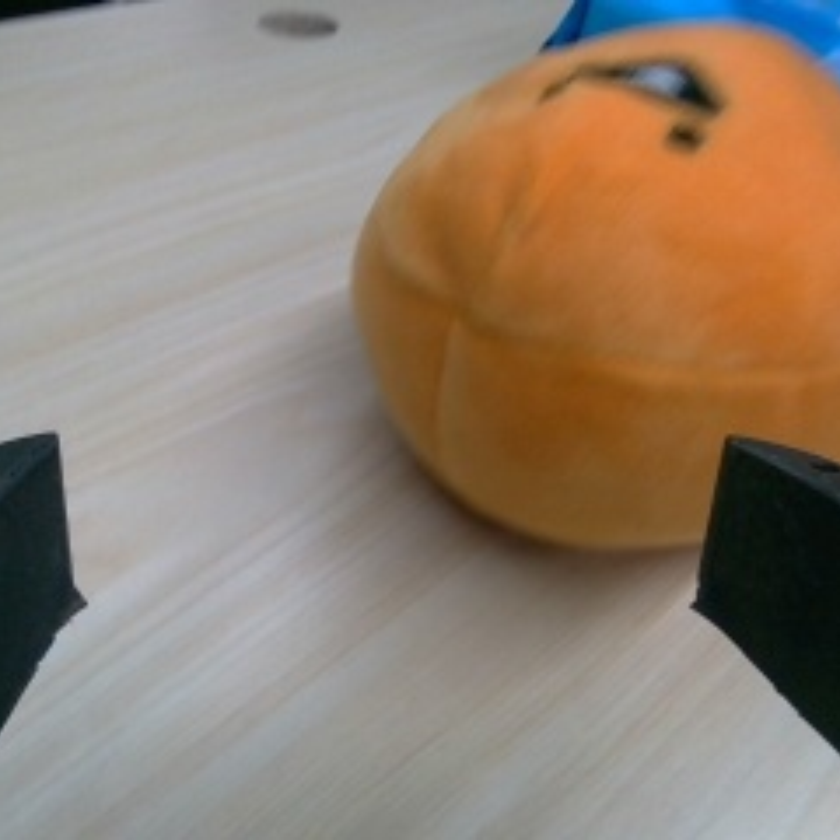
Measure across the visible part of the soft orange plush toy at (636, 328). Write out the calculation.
True size ≈ 10.8 cm
Opposite edges: (516, 525), (804, 57)
Apparent size = sqrt((804 - 516)^2 + (525 - 57)^2) = 550 px
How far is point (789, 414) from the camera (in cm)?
13.0
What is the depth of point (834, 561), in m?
0.075
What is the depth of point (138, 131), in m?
0.345
